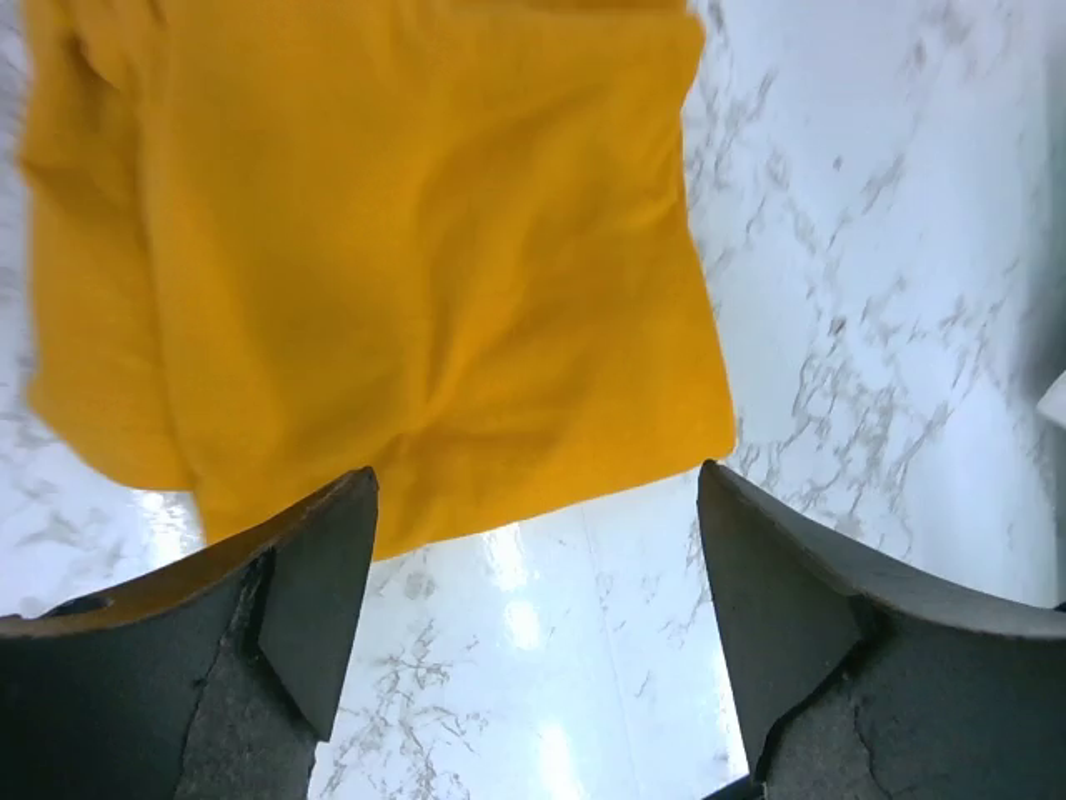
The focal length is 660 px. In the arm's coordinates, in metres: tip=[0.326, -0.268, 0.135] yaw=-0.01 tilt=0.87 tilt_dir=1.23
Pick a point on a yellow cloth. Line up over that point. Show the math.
Yellow cloth: pixel (345, 234)
Going straight down, the gripper lands at: (438, 433)
Gap right in the picture ≈ -0.033 m
Gap up in the picture ≈ 0.070 m
Picture right, in the arm's axes = (cos(yaw), sin(yaw)) = (cos(-0.01), sin(-0.01)) = (1.000, -0.010)
Picture up, in the arm's axes = (-sin(yaw), cos(yaw)) = (0.010, 1.000)
Move = gap right × picture right + gap up × picture up = -0.033 × (1.000, -0.010) + 0.070 × (0.010, 1.000) = (-0.032, 0.070) m
New position = tip + move = (0.326, -0.268) + (-0.032, 0.070) = (0.294, -0.198) m
Distance to move = √((-0.032)² + 0.070²) = 0.077 m
Lined up to begin with (within 0.02 m)? 0.077 ≥ 0.02, so no
